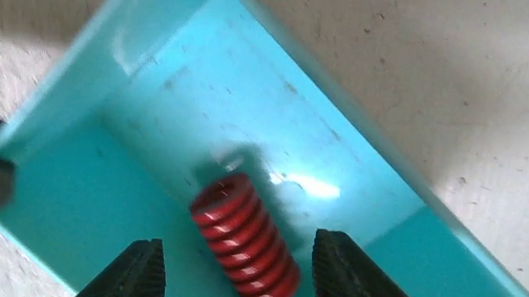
[request] Can you tell me the distance from the gripper's fingers to the red spring located at (229, 214)? Give it in cm.
[reply] About 6.0 centimetres
[request] How far to the side of the end effector does the teal bin located at (183, 88) lie? Give it in cm.
[reply] Left: 2.2 centimetres
[request] How deep is the teal bin located at (183, 88) relative to the fingertips, in the gripper's pointing direction? Give it in cm.
[reply] About 9.2 centimetres
